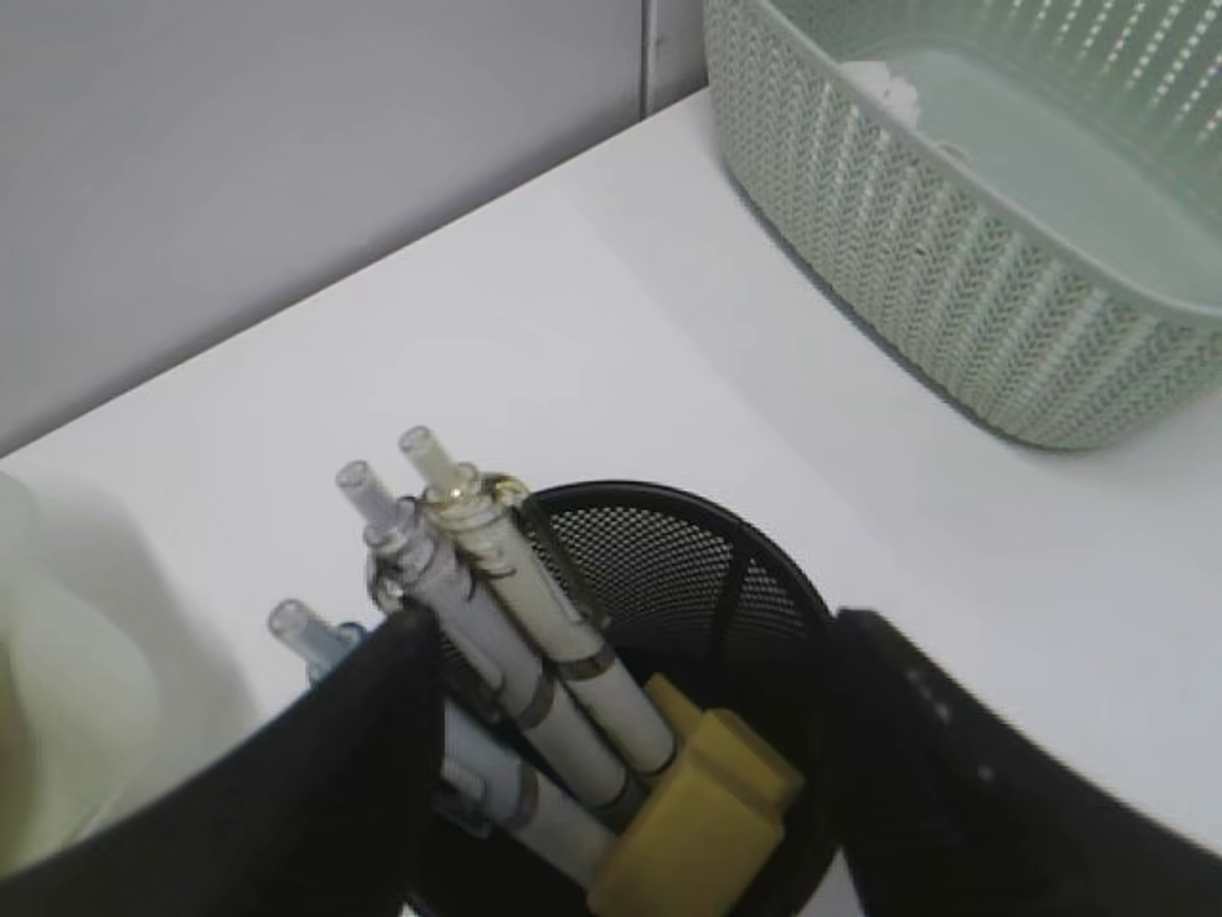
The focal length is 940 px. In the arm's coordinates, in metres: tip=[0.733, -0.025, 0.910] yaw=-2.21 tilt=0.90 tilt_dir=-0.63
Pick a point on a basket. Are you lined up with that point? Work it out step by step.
Basket: at (1024, 239)
Going straight down, the gripper lands at: (630, 773)
Error right in the image ≈ 0.092 m
Error up in the image ≈ 0.117 m
Image right, in the arm's axes = (cos(yaw), sin(yaw)) = (cos(-2.21), sin(-2.21)) = (-0.597, -0.803)
Image up, in the arm's axes = (-sin(yaw), cos(yaw)) = (0.803, -0.597)
Move = error right * image right + error up * image up = 0.092 * (-0.597, -0.803) + 0.117 * (0.803, -0.597) = (0.039, -0.144) m
New position = tip + move = (0.733, -0.025) + (0.039, -0.144) = (0.772, -0.169) m
Length of the move = sqrt(0.039^2 + (-0.144)^2) = 0.149 m
Lined up (within 0.02 m)? 0.149 >= 0.02, so no
